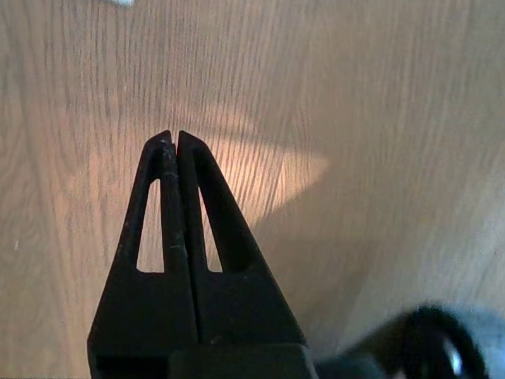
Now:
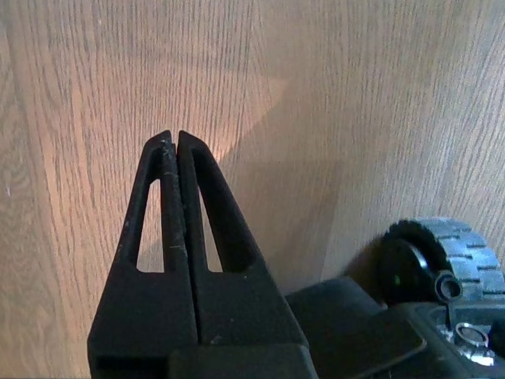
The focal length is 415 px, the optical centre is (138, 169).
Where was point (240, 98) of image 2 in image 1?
[274, 173]
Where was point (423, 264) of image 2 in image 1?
[457, 368]
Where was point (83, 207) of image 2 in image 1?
[94, 264]
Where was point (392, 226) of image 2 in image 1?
[422, 305]
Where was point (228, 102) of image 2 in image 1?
[260, 176]
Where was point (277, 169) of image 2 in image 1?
[305, 243]
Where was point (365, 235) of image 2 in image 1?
[392, 309]
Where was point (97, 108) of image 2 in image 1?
[116, 173]
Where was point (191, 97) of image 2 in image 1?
[221, 168]
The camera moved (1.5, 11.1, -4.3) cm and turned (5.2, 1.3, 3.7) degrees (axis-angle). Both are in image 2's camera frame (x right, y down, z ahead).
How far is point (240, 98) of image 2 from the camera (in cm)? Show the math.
Same point in image 1: (274, 173)
Lens distortion: small
Without the rotation = (274, 173) rotated by (-5.2, -1.3, -3.7) degrees = (265, 202)
Disparity in y = 202 - 98 = 104 px
Pixels from centre = 202 - 169 = 33 px
Depth = (focal length · move down - pixels from centre · move ahead) / disparity = (415 · 11.1 - 33 · (-4.3)) / 104 = (4606.5 - (-141.9)) / 104 = 4748.4 / 104 = 45.7 cm
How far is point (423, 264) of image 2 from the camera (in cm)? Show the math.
Same point in image 1: (457, 368)
Lens distortion: small
Without the rotation = (457, 368) rotated by (-5.2, -1.3, -3.7) degrees = (470, 391)
Disparity in y = 391 - 264 = 127 px
Pixels from centre = 391 - 169 = 222 px
Depth = (focal length · move down - pixels from centre · move ahead) / disparity = (415 · 11.1 - 222 · (-4.3)) / 127 = (4606.5 - (-954.6)) / 127 = 5561.1 / 127 = 43.8 cm
